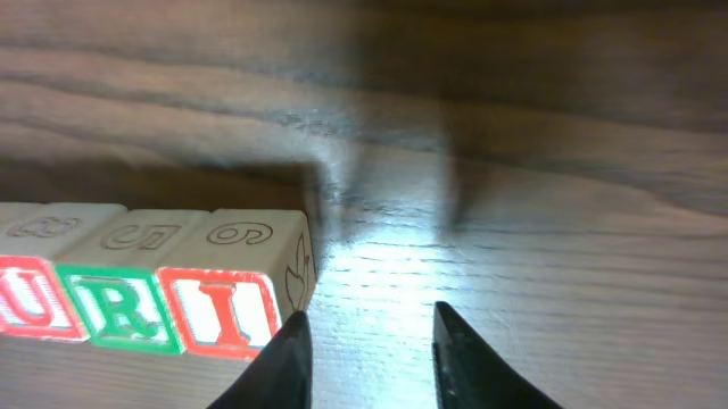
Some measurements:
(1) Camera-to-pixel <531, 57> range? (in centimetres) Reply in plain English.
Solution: The depth of pixel <531, 57> is 8.3 cm.
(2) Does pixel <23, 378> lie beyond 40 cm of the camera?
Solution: no
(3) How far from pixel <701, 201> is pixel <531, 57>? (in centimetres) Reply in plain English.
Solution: Pixel <531, 57> and pixel <701, 201> are 5.7 cm apart.
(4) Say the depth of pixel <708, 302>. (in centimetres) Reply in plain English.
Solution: The camera sees pixel <708, 302> at a depth of 10.4 cm.
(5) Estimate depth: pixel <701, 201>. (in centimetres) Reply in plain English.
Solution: Judging by eye, pixel <701, 201> is 9.1 cm from the camera.
